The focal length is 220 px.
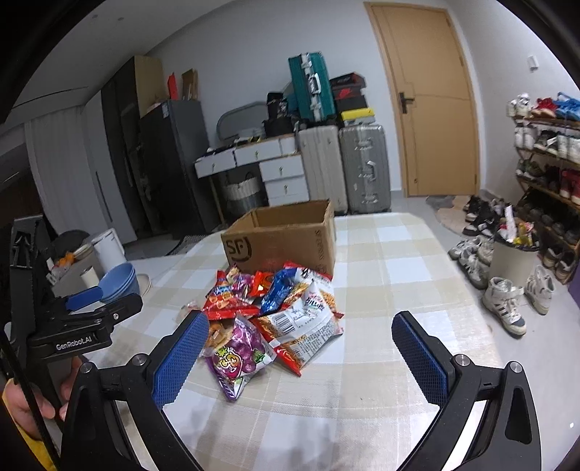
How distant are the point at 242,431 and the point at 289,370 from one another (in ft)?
0.34

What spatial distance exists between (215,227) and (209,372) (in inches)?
80.91

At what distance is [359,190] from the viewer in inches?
67.20

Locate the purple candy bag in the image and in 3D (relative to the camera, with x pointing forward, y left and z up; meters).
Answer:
(236, 359), at (0.247, 0.079, -0.136)

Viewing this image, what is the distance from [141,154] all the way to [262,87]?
1478 millimetres

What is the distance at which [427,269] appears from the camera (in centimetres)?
36.9

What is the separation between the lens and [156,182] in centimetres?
190.4

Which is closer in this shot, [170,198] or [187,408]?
[187,408]

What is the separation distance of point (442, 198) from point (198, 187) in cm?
247.3

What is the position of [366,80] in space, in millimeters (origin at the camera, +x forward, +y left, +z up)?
(1629, -657, 1674)

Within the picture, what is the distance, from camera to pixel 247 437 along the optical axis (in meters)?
0.18

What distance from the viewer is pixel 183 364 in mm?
74

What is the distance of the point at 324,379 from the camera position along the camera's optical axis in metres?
0.24

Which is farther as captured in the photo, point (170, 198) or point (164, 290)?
point (170, 198)

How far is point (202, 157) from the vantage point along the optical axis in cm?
176.5

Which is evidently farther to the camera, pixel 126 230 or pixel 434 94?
pixel 126 230

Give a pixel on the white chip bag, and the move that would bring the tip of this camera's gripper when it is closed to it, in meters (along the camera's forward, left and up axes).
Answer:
(308, 319), offset (0.136, -0.010, -0.048)

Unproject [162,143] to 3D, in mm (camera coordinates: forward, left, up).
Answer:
(1638, 1297, 1023)

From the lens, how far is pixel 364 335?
28.4cm
